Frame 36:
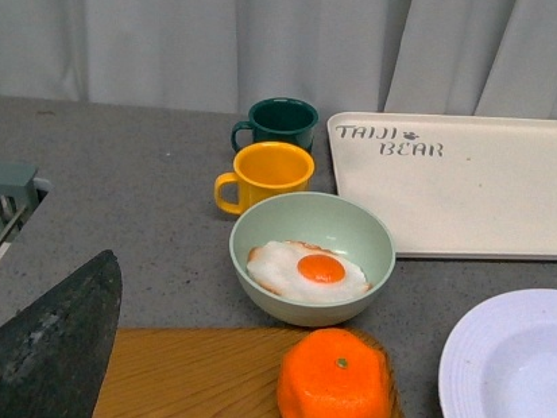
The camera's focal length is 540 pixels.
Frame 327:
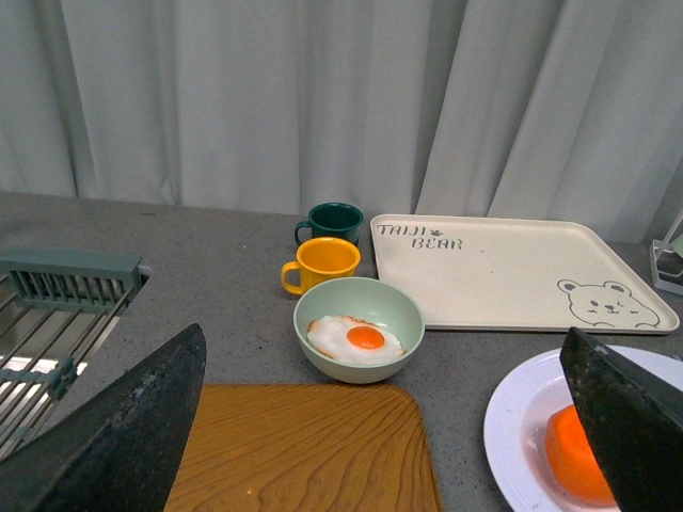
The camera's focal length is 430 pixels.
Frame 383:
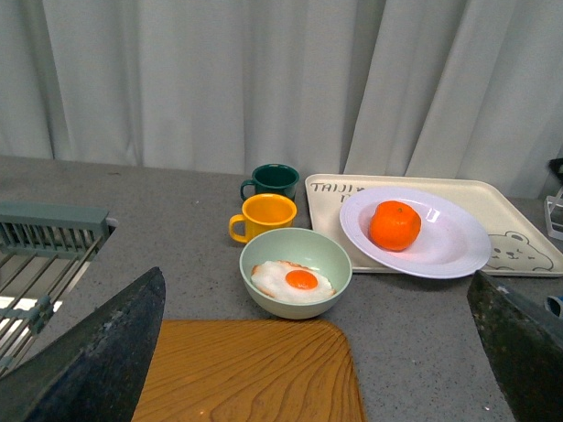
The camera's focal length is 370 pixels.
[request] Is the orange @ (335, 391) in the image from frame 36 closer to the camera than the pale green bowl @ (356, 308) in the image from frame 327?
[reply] yes
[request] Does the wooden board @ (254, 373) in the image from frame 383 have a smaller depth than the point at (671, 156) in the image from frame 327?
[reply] yes
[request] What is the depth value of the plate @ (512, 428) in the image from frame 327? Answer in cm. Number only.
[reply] 39.0
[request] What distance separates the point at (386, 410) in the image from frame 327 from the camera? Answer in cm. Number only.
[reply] 39.7
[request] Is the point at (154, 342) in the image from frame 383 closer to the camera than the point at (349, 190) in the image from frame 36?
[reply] yes
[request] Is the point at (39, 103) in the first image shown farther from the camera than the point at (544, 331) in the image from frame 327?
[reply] yes
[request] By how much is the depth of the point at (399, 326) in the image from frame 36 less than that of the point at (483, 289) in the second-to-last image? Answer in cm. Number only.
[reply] 13.3
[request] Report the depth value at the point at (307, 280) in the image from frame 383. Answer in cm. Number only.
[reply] 45.5
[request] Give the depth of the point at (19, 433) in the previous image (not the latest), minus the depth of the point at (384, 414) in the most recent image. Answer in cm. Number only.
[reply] 7.3
